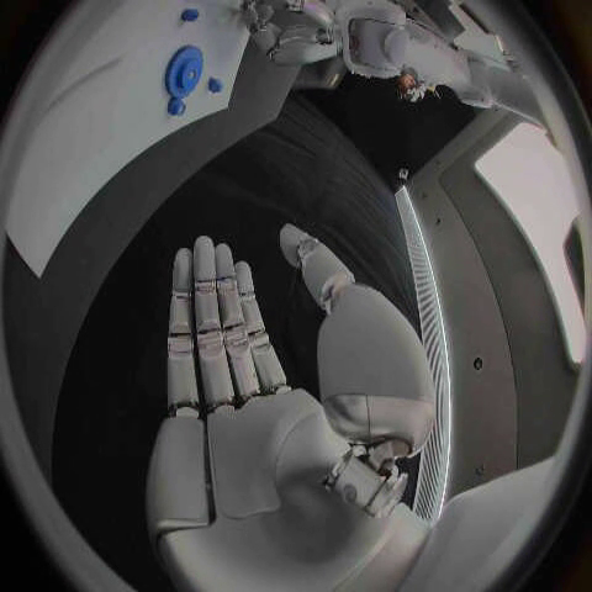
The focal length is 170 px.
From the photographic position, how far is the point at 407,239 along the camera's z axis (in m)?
1.873

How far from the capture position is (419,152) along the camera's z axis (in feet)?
6.676

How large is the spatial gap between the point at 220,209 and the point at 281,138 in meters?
0.856

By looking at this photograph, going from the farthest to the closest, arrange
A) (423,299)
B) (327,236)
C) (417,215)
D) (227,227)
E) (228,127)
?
(417,215) > (423,299) > (327,236) > (227,227) > (228,127)

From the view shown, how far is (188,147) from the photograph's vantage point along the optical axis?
234 mm

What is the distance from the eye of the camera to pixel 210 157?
1.089ft

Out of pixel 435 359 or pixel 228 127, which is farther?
pixel 435 359

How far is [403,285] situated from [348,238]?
2.478 ft

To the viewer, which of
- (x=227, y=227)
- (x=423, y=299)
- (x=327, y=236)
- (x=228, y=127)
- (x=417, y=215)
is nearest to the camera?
(x=228, y=127)

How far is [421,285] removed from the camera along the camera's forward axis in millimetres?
1472

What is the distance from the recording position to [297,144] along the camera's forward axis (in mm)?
1181

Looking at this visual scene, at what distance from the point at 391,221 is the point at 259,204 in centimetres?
172.9

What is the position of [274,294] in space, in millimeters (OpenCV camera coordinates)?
(-68, -6, 663)

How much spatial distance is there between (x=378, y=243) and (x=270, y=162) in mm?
1011

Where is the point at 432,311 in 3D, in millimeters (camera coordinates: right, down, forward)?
(1369, 120, 1276)

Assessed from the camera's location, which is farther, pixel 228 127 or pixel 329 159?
pixel 329 159

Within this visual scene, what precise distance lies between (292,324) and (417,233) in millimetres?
2234

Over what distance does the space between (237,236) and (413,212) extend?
2.712m

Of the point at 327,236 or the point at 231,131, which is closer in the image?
the point at 231,131

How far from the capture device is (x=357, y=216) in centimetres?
125.7

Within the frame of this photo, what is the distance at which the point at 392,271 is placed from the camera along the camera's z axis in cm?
129.8

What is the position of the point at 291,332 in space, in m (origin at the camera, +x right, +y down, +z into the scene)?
(0.001, 0.114, 0.646)

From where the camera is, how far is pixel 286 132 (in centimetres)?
117.4
